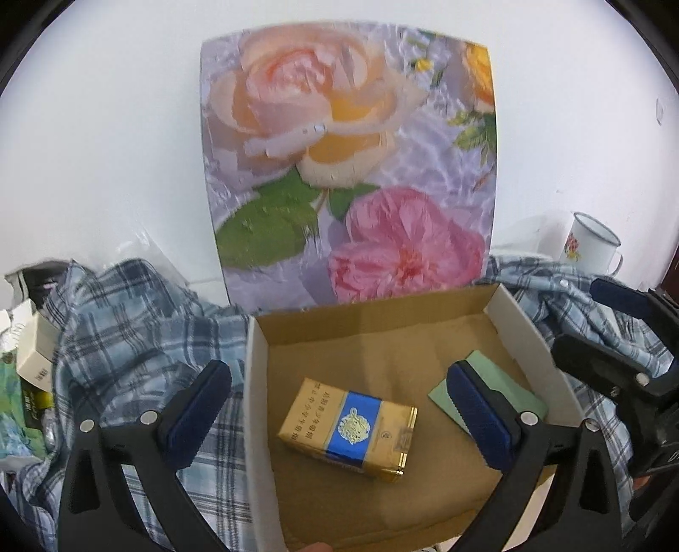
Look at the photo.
Query: How far is pixel 284,263 from where the picture was taken?
Result: About 24.6 cm from the camera.
Query: Say the depth of the gold pack @ 348,429.
Result: The depth is 15.1 cm.
Query: At what distance from the camera does the cardboard box @ 526,323 appear?
Result: Approximately 19.1 cm.
Query: Is pixel 214,367 farther from the camera than pixel 386,219? (Y/N)
Result: N
